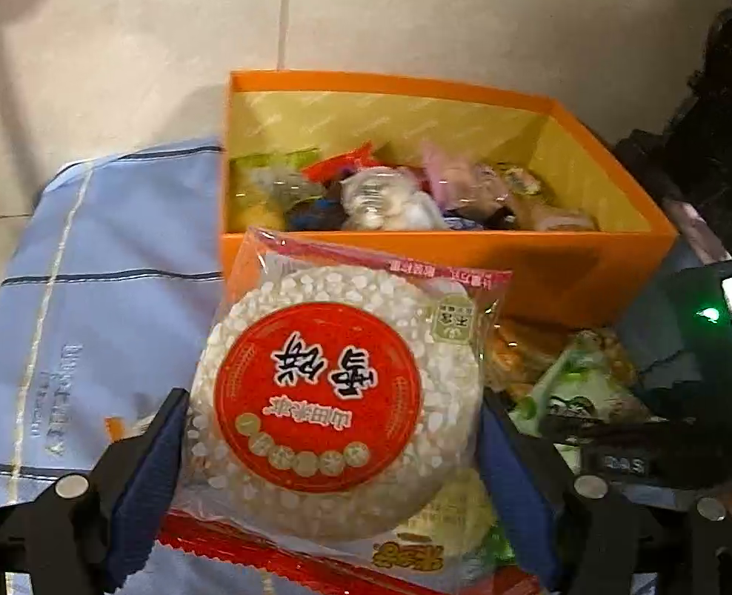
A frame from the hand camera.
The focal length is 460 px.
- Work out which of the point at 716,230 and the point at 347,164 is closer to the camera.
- The point at 347,164
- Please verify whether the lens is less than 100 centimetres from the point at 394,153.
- Yes
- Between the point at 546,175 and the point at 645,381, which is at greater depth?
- The point at 546,175
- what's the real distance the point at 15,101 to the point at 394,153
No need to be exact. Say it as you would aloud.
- Forty centimetres
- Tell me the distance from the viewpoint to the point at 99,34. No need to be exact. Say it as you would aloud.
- Thirty-one centimetres
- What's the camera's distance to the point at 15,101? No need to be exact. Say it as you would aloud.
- Thirty-three centimetres
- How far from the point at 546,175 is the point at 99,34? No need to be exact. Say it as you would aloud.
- Forty-seven centimetres
